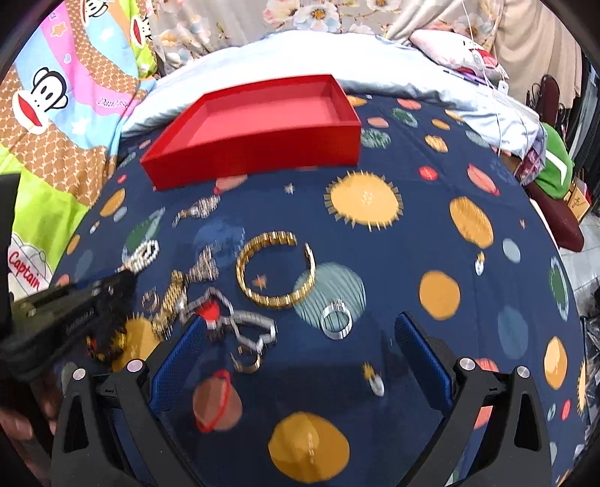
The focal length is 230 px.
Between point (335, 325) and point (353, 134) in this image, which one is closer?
point (335, 325)

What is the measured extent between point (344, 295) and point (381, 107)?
0.338 m

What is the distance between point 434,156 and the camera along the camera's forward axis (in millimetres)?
234

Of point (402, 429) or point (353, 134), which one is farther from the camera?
point (353, 134)

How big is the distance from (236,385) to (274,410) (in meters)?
0.029

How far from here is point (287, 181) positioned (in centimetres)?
21.9

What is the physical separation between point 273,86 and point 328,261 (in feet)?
1.158

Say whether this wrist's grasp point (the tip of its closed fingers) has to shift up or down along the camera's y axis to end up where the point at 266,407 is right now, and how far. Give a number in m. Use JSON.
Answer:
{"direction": "down", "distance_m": 0.056}

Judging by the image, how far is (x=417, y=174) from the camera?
0.214 m

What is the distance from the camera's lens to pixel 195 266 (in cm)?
17.7

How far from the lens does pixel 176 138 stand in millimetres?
270

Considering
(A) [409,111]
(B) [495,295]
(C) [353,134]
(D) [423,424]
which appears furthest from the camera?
(A) [409,111]

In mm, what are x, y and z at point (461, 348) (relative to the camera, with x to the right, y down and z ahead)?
(108, 65, 119)

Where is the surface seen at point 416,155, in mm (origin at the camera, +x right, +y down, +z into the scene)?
(137, -115, 235)

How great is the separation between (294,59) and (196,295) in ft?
2.186

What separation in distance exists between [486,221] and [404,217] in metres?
0.095

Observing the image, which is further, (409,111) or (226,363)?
(409,111)

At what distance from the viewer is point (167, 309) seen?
15.1cm

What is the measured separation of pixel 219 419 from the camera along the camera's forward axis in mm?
111

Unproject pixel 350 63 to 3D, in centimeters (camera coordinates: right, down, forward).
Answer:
(12.6, -48.3, 43.8)

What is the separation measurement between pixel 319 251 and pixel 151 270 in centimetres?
15.1

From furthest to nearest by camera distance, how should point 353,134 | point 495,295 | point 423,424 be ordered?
point 353,134, point 495,295, point 423,424

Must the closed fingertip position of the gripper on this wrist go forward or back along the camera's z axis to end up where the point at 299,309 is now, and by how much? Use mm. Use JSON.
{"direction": "forward", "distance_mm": 21}

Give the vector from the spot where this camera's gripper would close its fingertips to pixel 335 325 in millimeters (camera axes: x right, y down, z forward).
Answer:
(20, 10, 12)

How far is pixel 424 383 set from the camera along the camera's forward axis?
0.075 metres

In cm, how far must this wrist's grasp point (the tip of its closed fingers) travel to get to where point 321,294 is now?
2.9

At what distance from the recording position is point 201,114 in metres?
0.336
